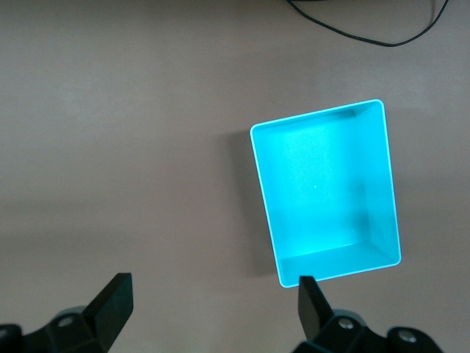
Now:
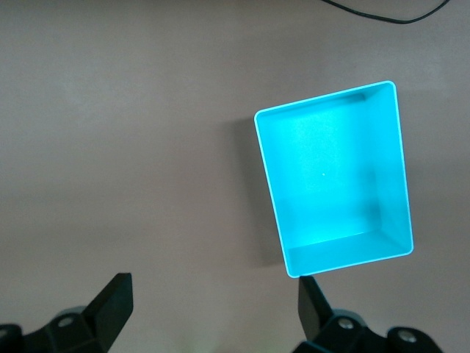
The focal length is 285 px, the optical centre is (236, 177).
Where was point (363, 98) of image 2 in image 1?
[353, 114]
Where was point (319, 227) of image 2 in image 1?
[310, 238]
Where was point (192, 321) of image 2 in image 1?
[184, 332]
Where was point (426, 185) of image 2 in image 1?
[412, 198]
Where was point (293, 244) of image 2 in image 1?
[285, 254]
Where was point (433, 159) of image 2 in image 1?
[419, 173]
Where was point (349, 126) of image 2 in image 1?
[340, 141]
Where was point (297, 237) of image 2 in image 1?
[290, 248]
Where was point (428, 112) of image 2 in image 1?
[414, 129]
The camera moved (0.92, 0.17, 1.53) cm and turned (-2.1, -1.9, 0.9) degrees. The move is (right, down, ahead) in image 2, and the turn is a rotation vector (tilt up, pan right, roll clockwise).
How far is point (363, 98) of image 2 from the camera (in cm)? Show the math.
Match in image 1: (353, 114)
Lens distortion: small
With the camera's turn undone = (353, 114) rotated by (2.1, 1.9, -0.9) degrees = (364, 100)
Disparity in y = 100 - 98 = 2 px, too small to triangulate
Depth by eye ≈ 56.5 cm
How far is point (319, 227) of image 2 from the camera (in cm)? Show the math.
Match in image 1: (310, 238)
Lens distortion: small
With the camera's turn undone = (310, 238) rotated by (2.1, 1.9, -0.9) degrees = (320, 226)
Disparity in x = 320 - 319 = 1 px, too small to triangulate
Depth by eye ≈ 61.9 cm
